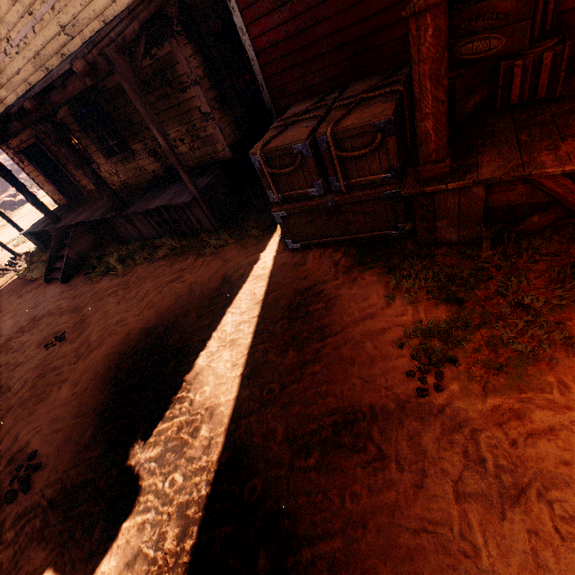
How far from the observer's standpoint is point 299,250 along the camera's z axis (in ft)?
17.2

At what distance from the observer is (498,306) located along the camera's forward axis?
313 cm

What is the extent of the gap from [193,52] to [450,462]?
27.5ft

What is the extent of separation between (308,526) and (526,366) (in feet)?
7.85

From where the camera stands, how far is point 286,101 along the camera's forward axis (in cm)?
609

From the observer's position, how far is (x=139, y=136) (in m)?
8.08

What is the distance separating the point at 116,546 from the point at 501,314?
462cm

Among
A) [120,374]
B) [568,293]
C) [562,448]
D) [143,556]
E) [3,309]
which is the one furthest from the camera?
[3,309]

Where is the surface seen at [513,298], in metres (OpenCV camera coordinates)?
(2.45, 0.12, 3.11)

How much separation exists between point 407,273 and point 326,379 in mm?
1827

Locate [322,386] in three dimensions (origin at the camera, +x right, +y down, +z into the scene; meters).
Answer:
(0.39, 1.12, 3.24)

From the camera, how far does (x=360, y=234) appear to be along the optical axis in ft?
15.2

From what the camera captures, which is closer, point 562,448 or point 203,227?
point 562,448

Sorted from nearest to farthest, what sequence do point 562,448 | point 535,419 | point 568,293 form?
point 562,448 < point 535,419 < point 568,293

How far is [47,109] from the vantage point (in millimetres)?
5762

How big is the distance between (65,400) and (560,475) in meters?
6.30

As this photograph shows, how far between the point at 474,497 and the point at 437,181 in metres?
3.13

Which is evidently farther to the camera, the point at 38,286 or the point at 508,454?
the point at 38,286

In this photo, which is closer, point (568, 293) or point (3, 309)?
point (568, 293)

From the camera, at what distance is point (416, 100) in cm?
297

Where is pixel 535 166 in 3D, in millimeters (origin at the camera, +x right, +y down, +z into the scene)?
(2544, -1242, 2955)

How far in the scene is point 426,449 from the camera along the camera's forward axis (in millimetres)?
2494

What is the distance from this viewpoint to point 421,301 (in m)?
3.53
